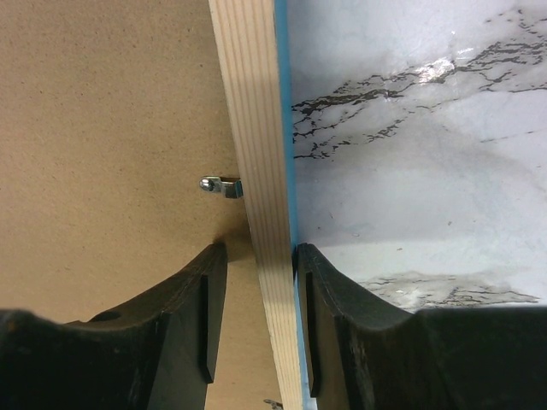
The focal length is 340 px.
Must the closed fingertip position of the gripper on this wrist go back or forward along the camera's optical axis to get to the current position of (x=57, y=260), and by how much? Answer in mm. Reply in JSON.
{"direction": "forward", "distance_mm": 32}

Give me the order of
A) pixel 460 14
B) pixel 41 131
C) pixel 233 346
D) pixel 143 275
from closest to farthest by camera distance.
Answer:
pixel 460 14 → pixel 41 131 → pixel 143 275 → pixel 233 346

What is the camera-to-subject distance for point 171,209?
0.15 meters

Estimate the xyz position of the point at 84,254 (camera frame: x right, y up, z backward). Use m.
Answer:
(-0.101, -0.025, -0.175)

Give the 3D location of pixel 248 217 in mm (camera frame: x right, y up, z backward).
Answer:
(-11, -4, -132)

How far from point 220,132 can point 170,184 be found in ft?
0.11

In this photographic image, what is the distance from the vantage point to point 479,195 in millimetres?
124

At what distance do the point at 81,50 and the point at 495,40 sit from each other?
124mm

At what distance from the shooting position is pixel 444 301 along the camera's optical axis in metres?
0.17

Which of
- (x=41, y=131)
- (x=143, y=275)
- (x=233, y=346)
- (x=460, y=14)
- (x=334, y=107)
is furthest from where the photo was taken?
(x=233, y=346)

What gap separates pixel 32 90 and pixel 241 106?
3.12 inches

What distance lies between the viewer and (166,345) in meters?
0.07

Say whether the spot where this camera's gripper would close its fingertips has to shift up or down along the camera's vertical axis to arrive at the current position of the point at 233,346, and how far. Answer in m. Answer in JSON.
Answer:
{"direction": "down", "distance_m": 0.072}

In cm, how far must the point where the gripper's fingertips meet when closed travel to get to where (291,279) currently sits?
1.8

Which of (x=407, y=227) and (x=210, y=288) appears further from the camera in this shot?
(x=407, y=227)

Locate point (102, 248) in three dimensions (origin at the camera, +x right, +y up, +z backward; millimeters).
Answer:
(-89, -22, -171)

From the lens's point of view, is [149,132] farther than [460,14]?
Yes

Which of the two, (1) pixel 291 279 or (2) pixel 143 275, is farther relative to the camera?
(2) pixel 143 275

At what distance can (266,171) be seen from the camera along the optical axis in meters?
0.12

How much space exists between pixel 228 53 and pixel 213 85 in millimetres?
17

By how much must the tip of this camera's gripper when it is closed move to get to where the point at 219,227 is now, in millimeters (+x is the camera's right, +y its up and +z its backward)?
(-20, 10, -3)

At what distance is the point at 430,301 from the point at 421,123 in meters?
0.10

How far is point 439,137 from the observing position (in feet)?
0.37

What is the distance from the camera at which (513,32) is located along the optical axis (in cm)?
8.9

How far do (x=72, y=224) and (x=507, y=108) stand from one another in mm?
185

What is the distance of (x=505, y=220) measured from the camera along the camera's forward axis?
130 millimetres

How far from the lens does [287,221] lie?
0.429 ft
